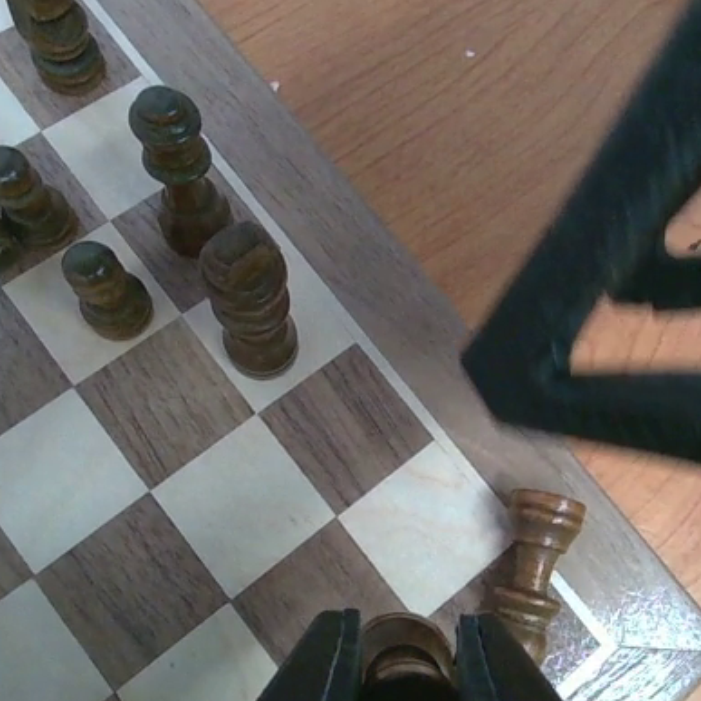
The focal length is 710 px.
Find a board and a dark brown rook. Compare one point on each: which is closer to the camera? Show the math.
Board: at (78, 520), depth ≈ 15.6 cm
Dark brown rook: at (163, 116), depth ≈ 13.2 cm
Depths: 13.2 < 15.6
Answer: dark brown rook
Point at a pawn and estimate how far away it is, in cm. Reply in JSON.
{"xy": [115, 303], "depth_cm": 15.3}
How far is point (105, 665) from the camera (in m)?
0.150
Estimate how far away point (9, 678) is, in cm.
14.7
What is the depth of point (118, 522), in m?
0.157
